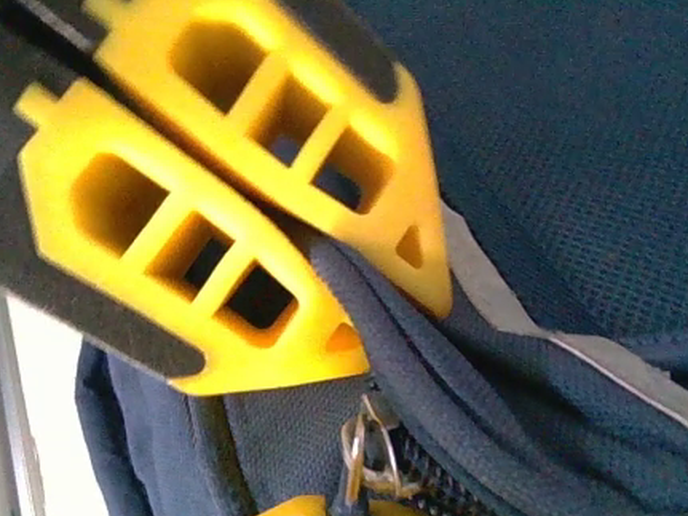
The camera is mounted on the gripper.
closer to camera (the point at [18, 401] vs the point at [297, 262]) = the point at [297, 262]
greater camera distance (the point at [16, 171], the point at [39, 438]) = the point at [39, 438]
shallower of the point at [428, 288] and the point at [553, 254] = the point at [428, 288]
